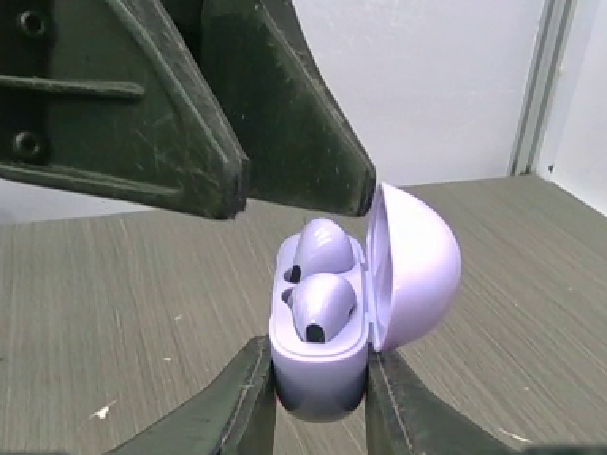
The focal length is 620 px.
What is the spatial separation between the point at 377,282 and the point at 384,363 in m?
0.018

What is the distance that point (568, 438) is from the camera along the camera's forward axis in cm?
42.4

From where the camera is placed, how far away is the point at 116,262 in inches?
24.32

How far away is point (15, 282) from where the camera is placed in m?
0.579

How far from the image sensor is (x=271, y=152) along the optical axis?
6.87 inches

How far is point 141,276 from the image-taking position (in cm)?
59.8

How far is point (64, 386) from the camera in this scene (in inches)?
17.98

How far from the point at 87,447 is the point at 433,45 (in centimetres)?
63.2

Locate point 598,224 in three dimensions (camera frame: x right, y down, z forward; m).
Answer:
(0.358, -0.004, 0.742)

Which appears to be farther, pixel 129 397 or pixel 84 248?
pixel 84 248

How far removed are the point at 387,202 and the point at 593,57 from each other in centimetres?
78.9

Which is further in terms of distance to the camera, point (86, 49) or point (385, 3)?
point (385, 3)

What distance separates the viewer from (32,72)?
0.164 metres

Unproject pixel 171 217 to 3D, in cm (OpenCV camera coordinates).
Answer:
(-14.7, -0.9, 70.9)

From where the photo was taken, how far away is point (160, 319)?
0.537 m

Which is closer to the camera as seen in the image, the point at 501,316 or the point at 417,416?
the point at 417,416

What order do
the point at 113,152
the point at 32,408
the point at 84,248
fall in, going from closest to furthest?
the point at 113,152
the point at 32,408
the point at 84,248

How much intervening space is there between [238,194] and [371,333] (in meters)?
0.039

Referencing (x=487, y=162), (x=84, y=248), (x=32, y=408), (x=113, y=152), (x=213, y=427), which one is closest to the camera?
(x=213, y=427)

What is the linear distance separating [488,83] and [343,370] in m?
0.807

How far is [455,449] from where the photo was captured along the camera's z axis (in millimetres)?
79

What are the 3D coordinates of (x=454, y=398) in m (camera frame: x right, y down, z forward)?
(0.114, 0.130, 0.458)
